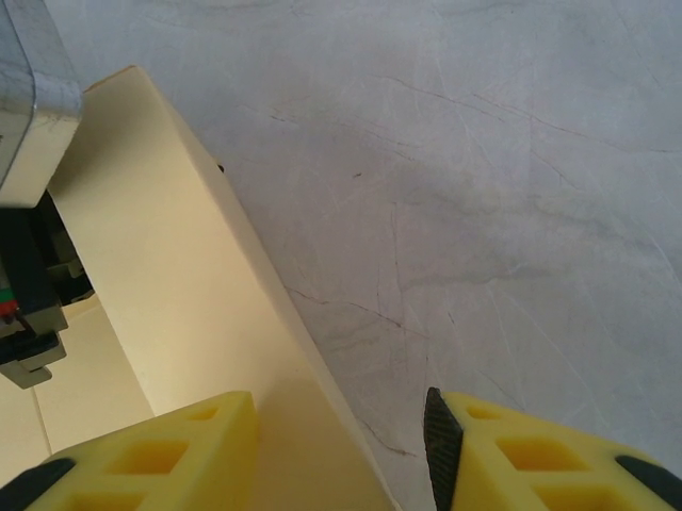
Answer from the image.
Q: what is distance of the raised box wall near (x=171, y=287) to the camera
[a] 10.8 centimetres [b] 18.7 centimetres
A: a
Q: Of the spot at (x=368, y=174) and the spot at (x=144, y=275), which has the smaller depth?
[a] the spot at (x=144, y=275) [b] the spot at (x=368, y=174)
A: a
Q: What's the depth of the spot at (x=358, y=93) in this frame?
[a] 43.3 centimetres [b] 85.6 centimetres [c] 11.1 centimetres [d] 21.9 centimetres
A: d
